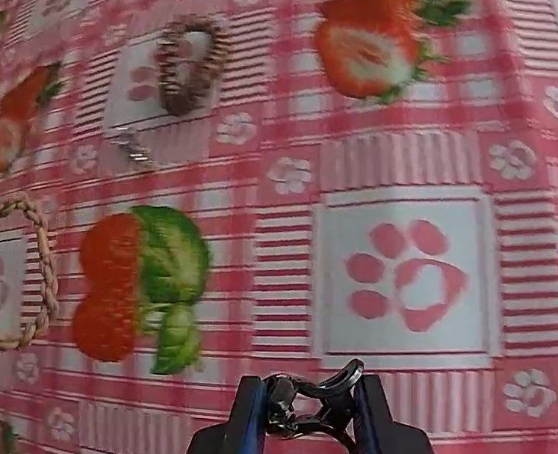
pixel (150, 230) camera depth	224 millimetres
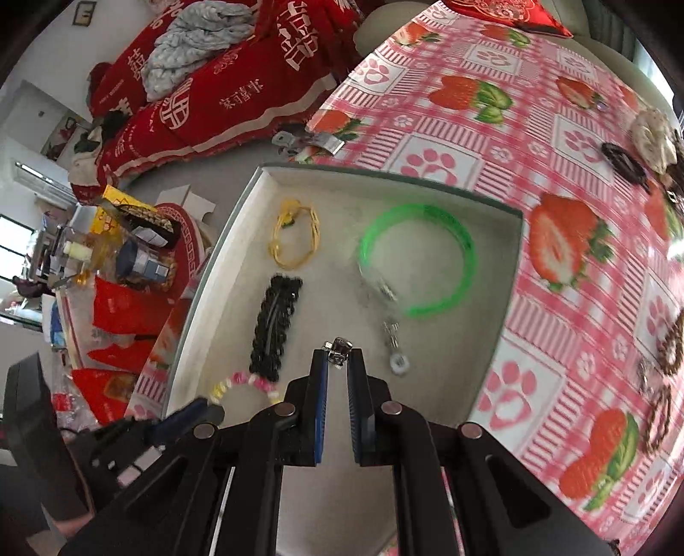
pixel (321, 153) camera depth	233 millimetres
